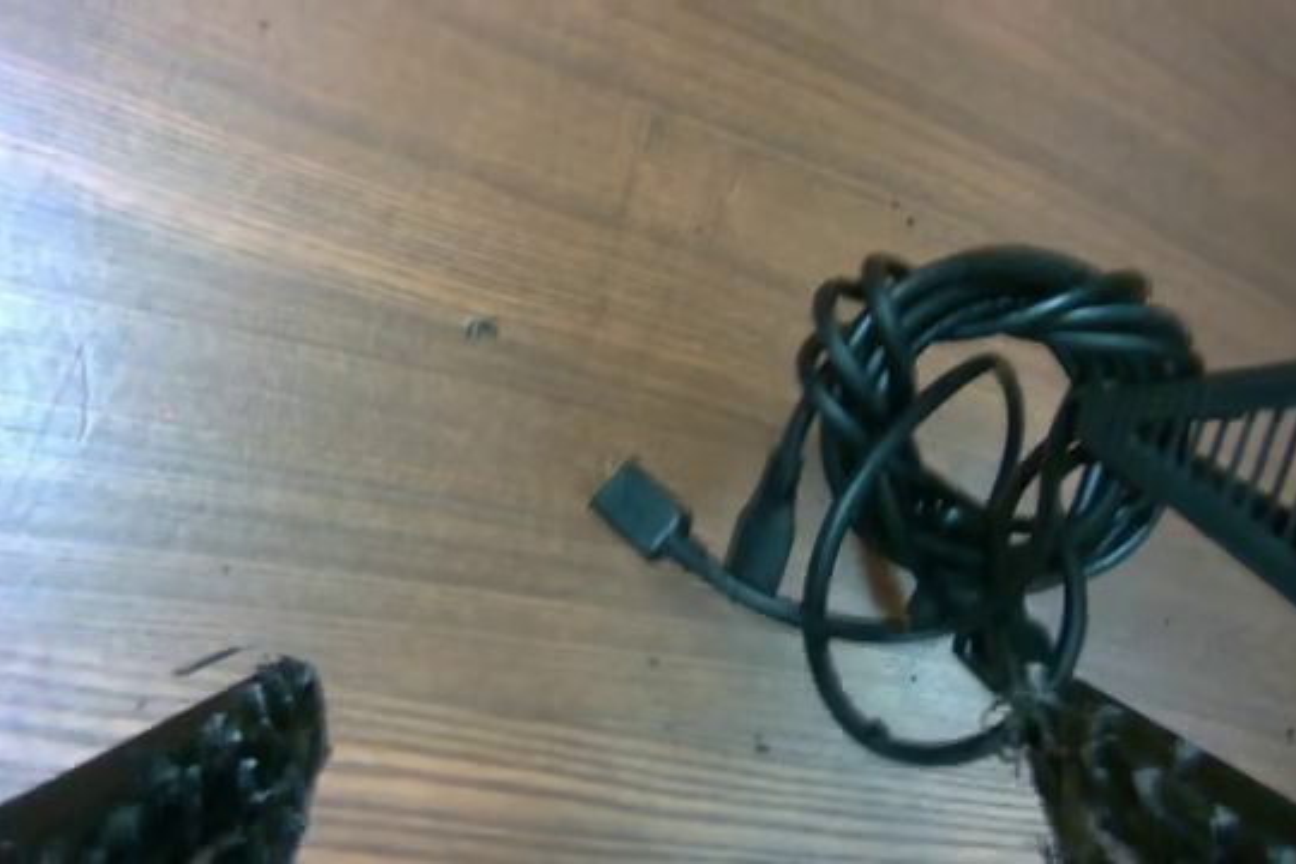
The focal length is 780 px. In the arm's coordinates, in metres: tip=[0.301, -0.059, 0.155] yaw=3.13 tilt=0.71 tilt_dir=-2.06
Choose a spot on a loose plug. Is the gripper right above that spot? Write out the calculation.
Loose plug: pixel (637, 502)
Spot straight below the gripper: (491, 613)
Gap right in the picture ≈ 0.047 m
Gap up in the picture ≈ 0.038 m
Picture right, in the arm's axes = (cos(yaw), sin(yaw)) = (cos(3.13), sin(3.13)) = (-1.000, 0.012)
Picture up, in the arm's axes = (-sin(yaw), cos(yaw)) = (-0.012, -1.000)
Move = gap right * picture right + gap up * picture up = 0.047 * (-1.000, 0.012) + 0.038 * (-0.012, -1.000) = (-0.047, -0.037) m
New position = tip + move = (0.301, -0.059) + (-0.047, -0.037) = (0.254, -0.096) m
Distance to move = sqrt((-0.047)^2 + (-0.037)^2) = 0.060 m
Lined up (within 0.02 m)? 0.060 >= 0.02, so no
